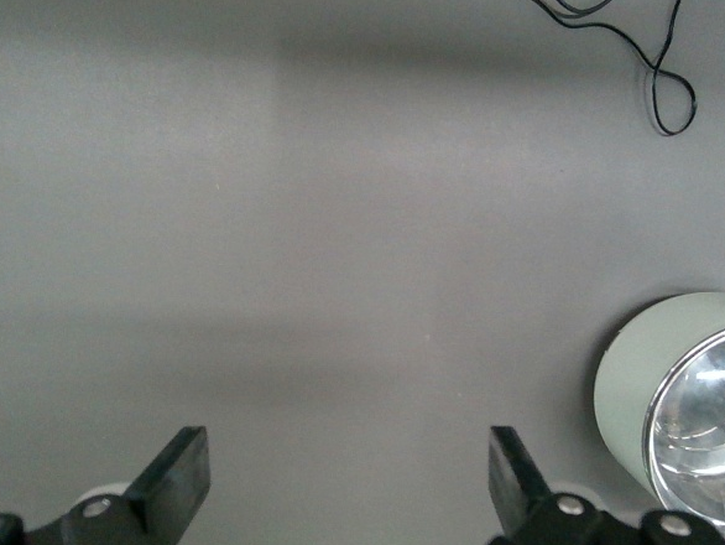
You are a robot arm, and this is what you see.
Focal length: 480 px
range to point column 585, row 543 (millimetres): 93
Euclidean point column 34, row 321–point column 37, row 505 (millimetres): 252
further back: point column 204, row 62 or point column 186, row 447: point column 204, row 62
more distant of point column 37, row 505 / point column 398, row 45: point column 37, row 505
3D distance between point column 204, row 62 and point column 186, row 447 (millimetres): 520
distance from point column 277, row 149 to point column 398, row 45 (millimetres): 181
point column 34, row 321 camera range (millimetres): 599
